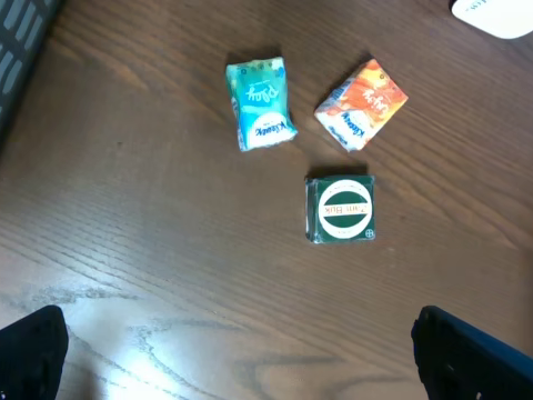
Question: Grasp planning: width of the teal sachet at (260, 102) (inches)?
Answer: Around 1.9 in

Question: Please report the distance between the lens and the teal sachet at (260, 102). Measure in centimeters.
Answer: Around 31.3 cm

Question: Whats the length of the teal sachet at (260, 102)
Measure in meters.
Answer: Around 0.075 m

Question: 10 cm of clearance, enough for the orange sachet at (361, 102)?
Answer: Yes

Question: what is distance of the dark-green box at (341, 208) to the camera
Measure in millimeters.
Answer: Around 342 mm

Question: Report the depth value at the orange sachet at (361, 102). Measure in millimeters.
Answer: Around 333 mm

